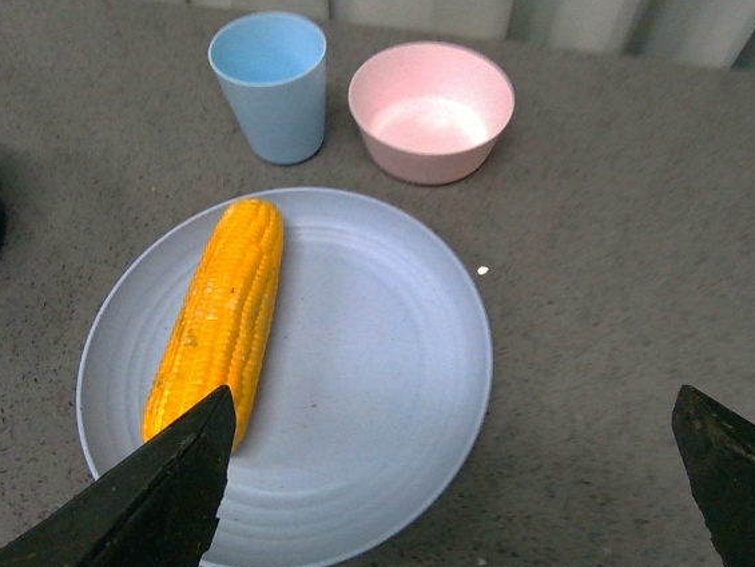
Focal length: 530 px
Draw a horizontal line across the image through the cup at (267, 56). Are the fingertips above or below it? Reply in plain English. The fingertips appear below the cup at (267, 56) in the image.
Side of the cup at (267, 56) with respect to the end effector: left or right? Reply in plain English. The cup at (267, 56) lies to the gripper's left.
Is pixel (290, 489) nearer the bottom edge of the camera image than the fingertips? Yes.
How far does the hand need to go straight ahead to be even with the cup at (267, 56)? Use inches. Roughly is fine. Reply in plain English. The axial distance from the jaws to the cup at (267, 56) is 13 inches.
